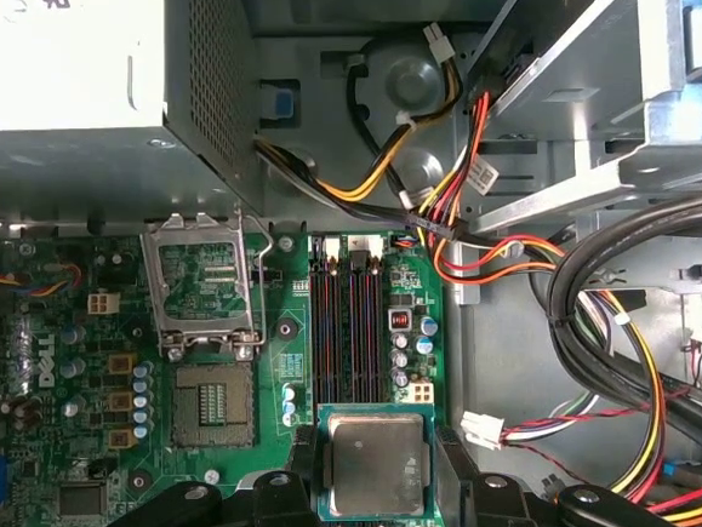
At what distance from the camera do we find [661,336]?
0.269 m

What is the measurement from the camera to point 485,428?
9.49 inches

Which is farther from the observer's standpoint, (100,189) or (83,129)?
(100,189)

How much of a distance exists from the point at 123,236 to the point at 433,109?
0.584ft

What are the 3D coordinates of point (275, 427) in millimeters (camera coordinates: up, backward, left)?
(-83, -242, 38)

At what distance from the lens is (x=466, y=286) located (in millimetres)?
252

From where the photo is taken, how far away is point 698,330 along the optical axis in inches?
10.40

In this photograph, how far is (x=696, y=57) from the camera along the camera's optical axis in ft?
0.340

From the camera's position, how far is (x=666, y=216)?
0.166 meters

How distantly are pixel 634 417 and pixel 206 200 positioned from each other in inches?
9.97

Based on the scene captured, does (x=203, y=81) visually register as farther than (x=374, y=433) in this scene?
No

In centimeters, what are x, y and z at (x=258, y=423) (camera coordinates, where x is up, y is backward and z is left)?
(-8.1, -24.2, 4.7)

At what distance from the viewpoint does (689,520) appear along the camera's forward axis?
0.618 feet

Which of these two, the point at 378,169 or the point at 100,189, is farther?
the point at 378,169

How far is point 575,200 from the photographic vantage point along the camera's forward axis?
143mm

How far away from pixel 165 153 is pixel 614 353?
24.2 centimetres

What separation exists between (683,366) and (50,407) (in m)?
0.339
